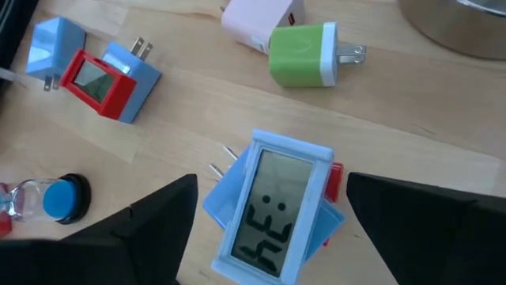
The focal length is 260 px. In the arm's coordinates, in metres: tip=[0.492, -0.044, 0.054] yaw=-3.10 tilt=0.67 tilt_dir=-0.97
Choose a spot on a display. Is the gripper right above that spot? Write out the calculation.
Display: at (277, 207)
Going straight down, the gripper lands at: (276, 185)
Error right in the image ~ 0.001 m
Error up in the image ~ -0.009 m
Image right, in the arm's axes = (cos(yaw), sin(yaw)) = (cos(-3.10), sin(-3.10)) = (-0.999, -0.042)
Image up, in the arm's axes = (-sin(yaw), cos(yaw)) = (0.042, -0.999)
Move = error right * image right + error up * image up = 0.001 * (-0.999, -0.042) + (-0.009) * (0.042, -0.999) = (-0.001, 0.009) m
New position = tip + move = (0.492, -0.044) + (-0.001, 0.009) = (0.491, -0.035) m
Length of the move = sqrt((-0.001)**2 + 0.009**2) = 0.009 m
Lined up (within 0.02 m)? 0.009 < 0.02, so yes
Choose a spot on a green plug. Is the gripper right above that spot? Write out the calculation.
Green plug: at (304, 54)
Going straight down, the gripper lands at: (276, 185)
Error right in the image ~ 0.008 m
Error up in the image ~ 0.076 m
Image right, in the arm's axes = (cos(yaw), sin(yaw)) = (cos(-3.10), sin(-3.10)) = (-0.999, -0.042)
Image up, in the arm's axes = (-sin(yaw), cos(yaw)) = (0.042, -0.999)
Move = error right * image right + error up * image up = 0.008 * (-0.999, -0.042) + 0.076 * (0.042, -0.999) = (-0.005, -0.076) m
New position = tip + move = (0.492, -0.044) + (-0.005, -0.076) = (0.487, -0.120) m
Length of the move = sqrt((-0.005)**2 + (-0.076)**2) = 0.076 m
Lined up (within 0.02 m)? 0.076 >= 0.02, so no
